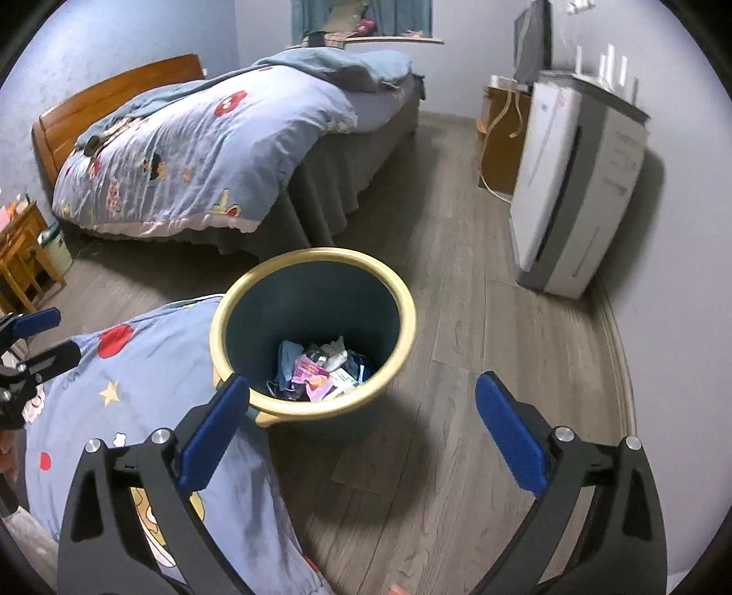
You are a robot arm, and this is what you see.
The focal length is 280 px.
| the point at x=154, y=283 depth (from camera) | 31 inches |
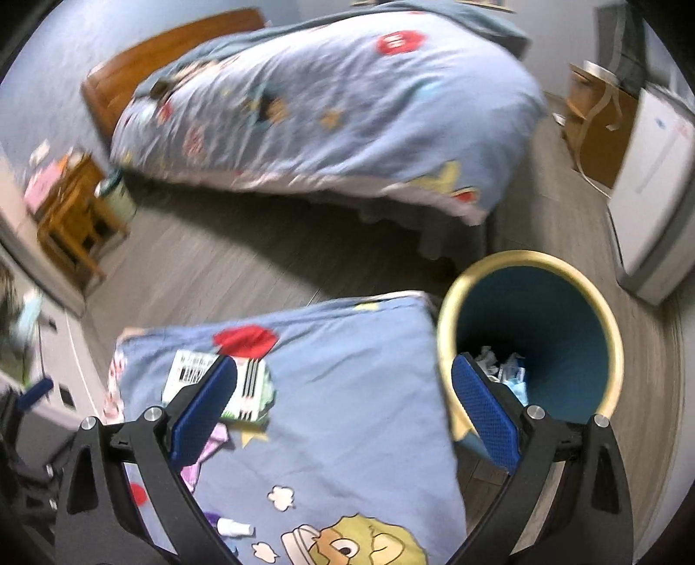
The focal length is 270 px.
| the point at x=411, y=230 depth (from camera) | 28 inches |
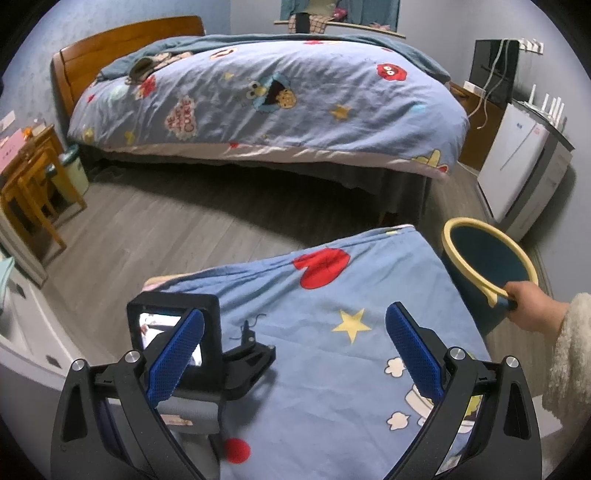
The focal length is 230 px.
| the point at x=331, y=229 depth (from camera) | 28 inches |
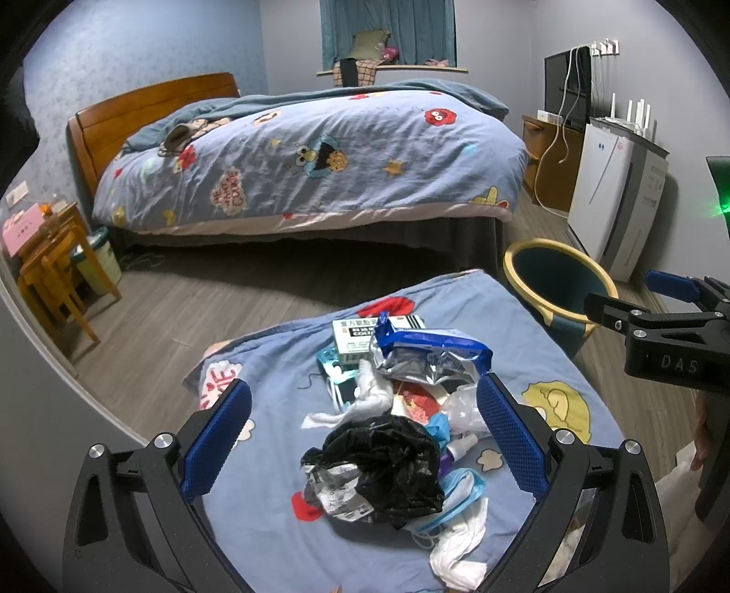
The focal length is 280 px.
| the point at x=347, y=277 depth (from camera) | 35 inches |
